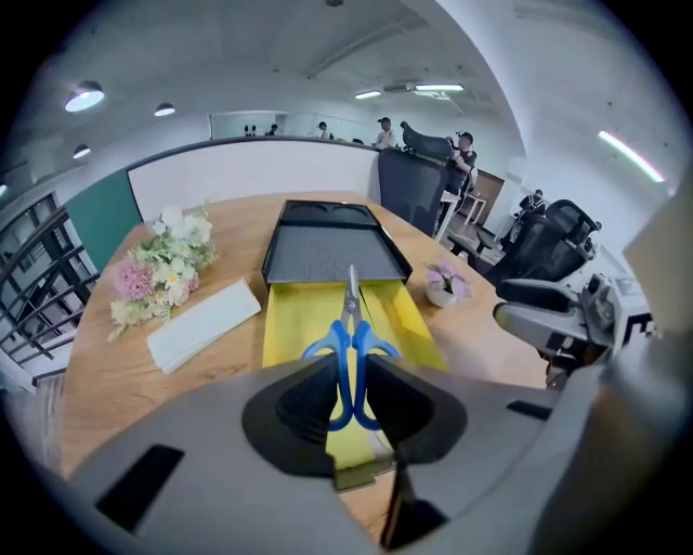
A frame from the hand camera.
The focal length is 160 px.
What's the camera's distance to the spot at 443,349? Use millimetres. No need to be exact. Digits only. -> 222
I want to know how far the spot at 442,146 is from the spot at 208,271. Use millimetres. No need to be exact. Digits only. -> 1152
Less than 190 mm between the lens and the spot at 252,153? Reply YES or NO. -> NO
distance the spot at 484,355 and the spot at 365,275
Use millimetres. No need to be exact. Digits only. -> 251
